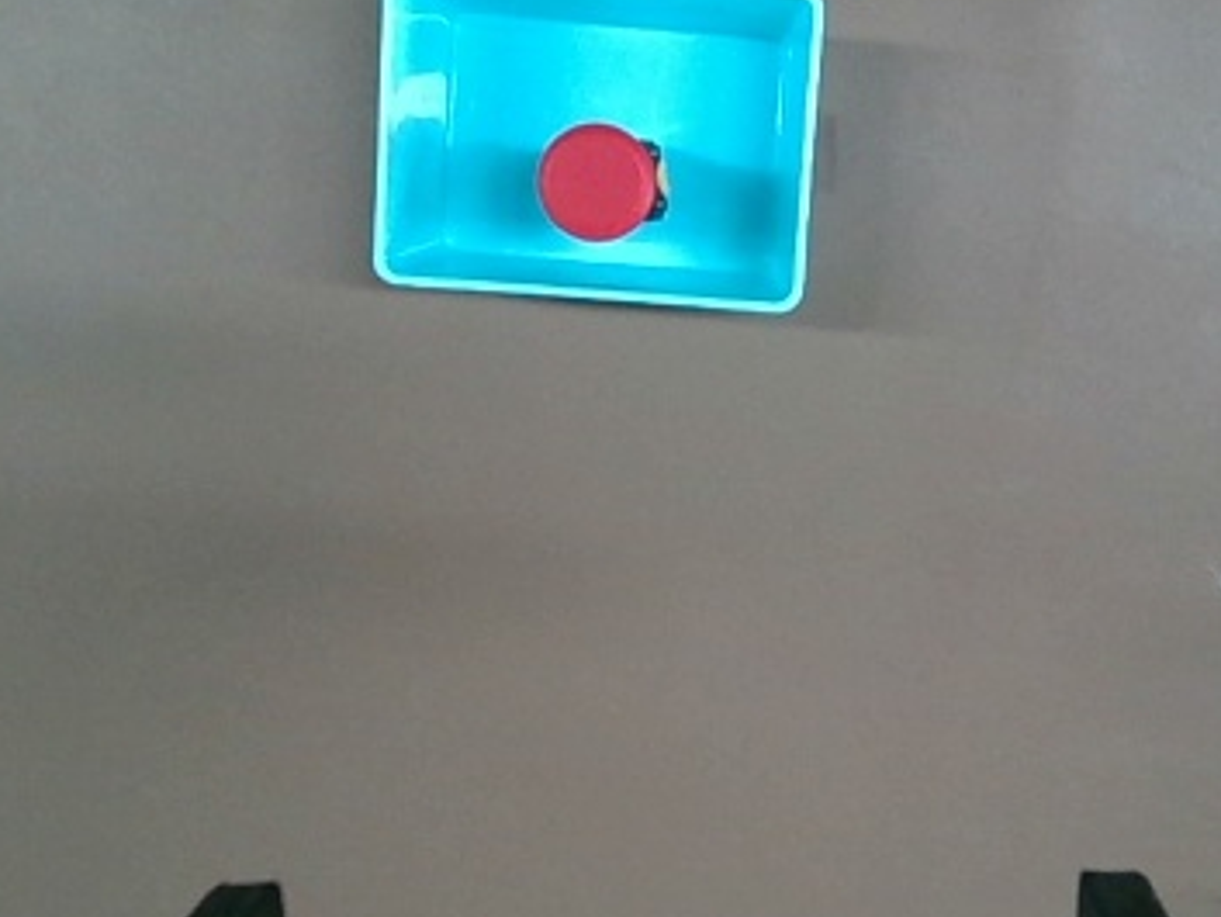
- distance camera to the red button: 43.5 centimeters
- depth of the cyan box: 47.9 centimeters
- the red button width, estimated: 3.9 centimeters
